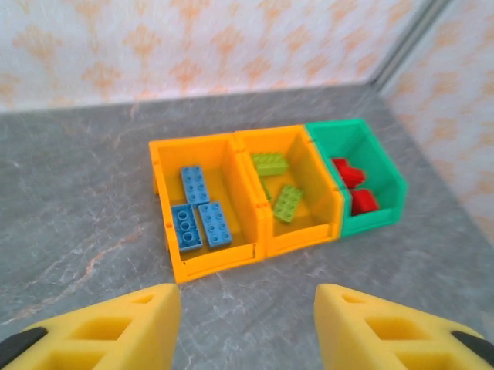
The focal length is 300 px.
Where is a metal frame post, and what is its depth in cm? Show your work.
Position in the image: (401, 38)
Edges: (400, 35), (416, 46)
Size in the image = sqrt((416 - 400)^2 + (46 - 35)^2) = 19 px
Physical size ≈ 4.3 cm
Distance from the camera = focal length * physical size / size in the image = 300 * 4.3 / 19 = 67.9 cm
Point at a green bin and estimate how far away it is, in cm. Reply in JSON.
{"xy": [386, 176], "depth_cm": 49.0}
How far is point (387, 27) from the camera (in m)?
0.638
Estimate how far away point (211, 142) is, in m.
0.433
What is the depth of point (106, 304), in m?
0.075
